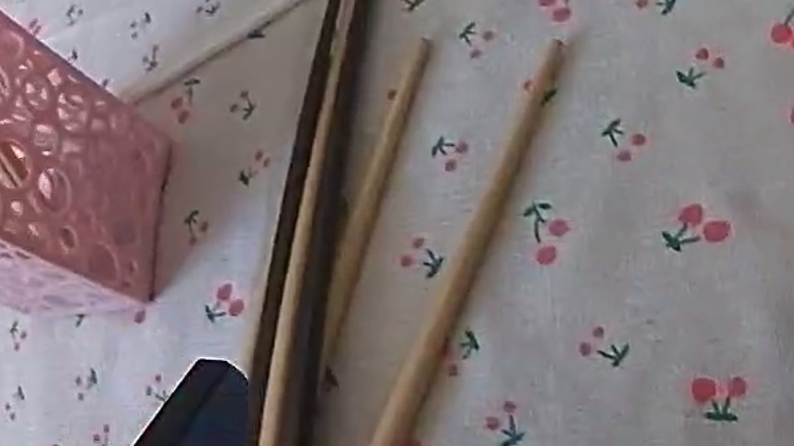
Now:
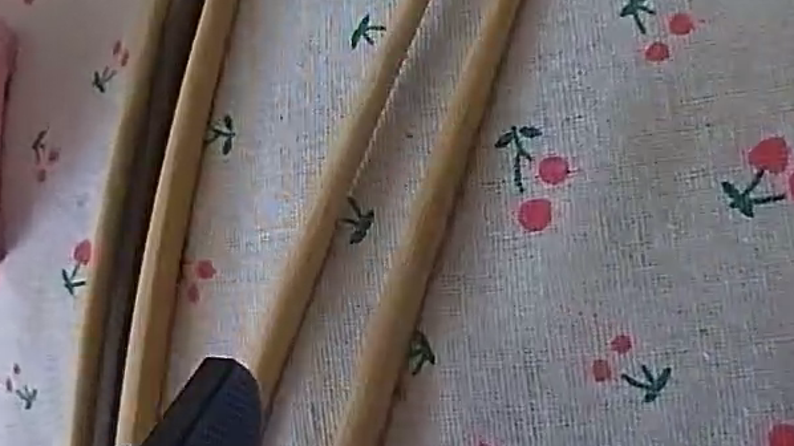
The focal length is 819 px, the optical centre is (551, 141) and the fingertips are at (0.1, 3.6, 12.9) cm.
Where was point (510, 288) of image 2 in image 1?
[528, 300]
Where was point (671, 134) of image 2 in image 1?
[631, 204]
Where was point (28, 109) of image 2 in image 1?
[182, 195]
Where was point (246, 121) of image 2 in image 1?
[355, 202]
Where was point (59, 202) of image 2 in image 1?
[206, 259]
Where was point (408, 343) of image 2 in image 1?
[456, 336]
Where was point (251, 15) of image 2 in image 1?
[360, 138]
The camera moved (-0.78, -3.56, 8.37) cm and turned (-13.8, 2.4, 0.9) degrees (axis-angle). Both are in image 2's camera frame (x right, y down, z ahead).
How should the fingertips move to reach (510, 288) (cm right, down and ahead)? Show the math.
Same point in image 1: (528, 300)
Lens distortion: small
Corrected for the turn = (528, 300) rotated by (13.8, -2.4, -0.9) degrees = (495, 101)
Disparity in y = 101 - 288 = -187 px
Pixels from centre = 101 - 141 = -40 px
Depth = (focal length * move down - pixels from centre * move ahead) / disparity = (819 * (-3.56) - (-40) * 8.37) / (-187) = (-2915.64 - (-334.8)) / (-187) = -2580.84 / (-187) = 13.8 cm
Right of the camera = (x - centre x) * depth / focal length = (510 - 551) * 13.8 / 819 = -0.7 cm
Down from the camera = (y - centre y) * depth / focal length = (288 - 141) * 13.8 / 819 = 2.5 cm
Offset = (right, down, depth) - fingertips = (-0.7, 2.5, 13.8) - (0.1, 3.6, 12.9) = (-0.8, -1.1, 0.9) cm
Is that point where the fingertips would close? maybe
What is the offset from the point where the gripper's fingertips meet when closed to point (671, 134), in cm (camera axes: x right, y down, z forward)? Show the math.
Same point in image 1: (631, 204)
Lens distortion: small
Corrected for the turn = (631, 204) rotated by (13.8, -2.4, -0.9) degrees = (596, 4)
Disparity in y = 4 - 134 = -130 px
Pixels from centre = 4 - 141 = -137 px
Depth = (focal length * move down - pixels from centre * move ahead) / disparity = (819 * (-3.56) - (-137) * 8.37) / (-130) = (-2915.64 - (-1146.69)) / (-130) = -1768.95 / (-130) = 13.6 cm
Right of the camera = (x - centre x) * depth / focal length = (671 - 551) * 13.6 / 819 = 2.0 cm
Down from the camera = (y - centre y) * depth / focal length = (134 - 141) * 13.6 / 819 = -0.1 cm
Offset = (right, down, depth) - fingertips = (2.0, -0.1, 13.6) - (0.1, 3.6, 12.9) = (1.9, -3.7, 0.7) cm
Is that point where the fingertips would close? no
